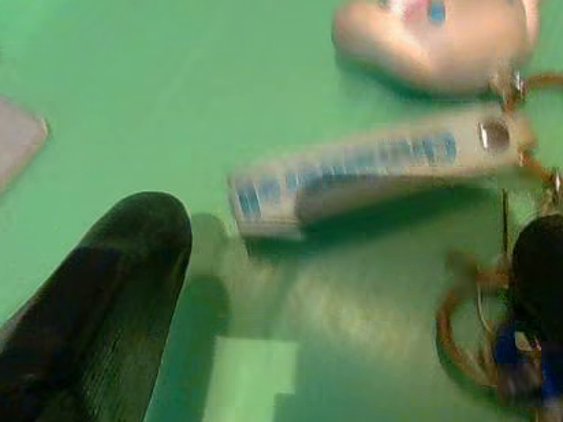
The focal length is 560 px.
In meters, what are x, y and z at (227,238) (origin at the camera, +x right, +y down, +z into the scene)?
(-0.012, 0.006, 0.120)

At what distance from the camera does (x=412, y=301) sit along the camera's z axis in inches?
4.16

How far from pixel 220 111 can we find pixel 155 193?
37 mm

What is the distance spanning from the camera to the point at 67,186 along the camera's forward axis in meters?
0.131

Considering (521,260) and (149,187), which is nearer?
(521,260)

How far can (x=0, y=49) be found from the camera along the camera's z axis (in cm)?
15.8

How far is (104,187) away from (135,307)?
0.197 feet

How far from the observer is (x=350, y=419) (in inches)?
3.94

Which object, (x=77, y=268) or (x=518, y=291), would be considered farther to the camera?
(x=518, y=291)

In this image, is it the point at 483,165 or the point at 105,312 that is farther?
the point at 483,165

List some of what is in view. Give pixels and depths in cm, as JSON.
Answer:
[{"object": "pale pink plush charm", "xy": [439, 11], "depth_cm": 10.1}]

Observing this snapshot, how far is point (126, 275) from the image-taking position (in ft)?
0.244

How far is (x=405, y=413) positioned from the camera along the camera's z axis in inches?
3.86

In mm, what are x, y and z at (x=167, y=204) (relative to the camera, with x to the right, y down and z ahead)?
(-20, -1, 99)

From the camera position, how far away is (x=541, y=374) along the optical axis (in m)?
0.092

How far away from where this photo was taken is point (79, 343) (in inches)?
2.54
